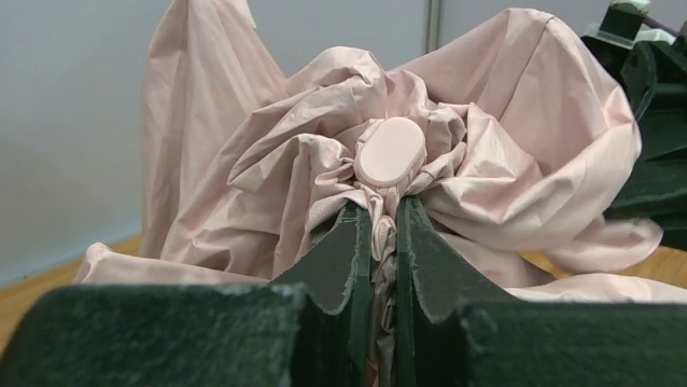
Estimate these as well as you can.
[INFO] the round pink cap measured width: 1.7 cm.
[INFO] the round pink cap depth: 13.2 cm.
